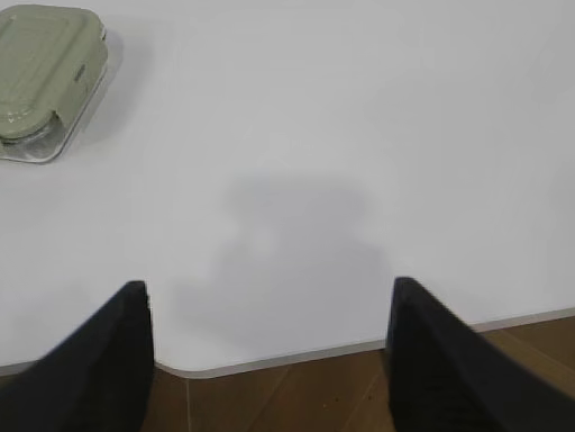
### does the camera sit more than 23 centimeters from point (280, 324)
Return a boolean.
true

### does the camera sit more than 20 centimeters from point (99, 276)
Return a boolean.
true

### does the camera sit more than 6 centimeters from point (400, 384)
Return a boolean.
true

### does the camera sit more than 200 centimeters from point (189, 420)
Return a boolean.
false

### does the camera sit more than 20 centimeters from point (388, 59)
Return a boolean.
true

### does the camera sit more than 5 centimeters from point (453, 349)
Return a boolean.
true

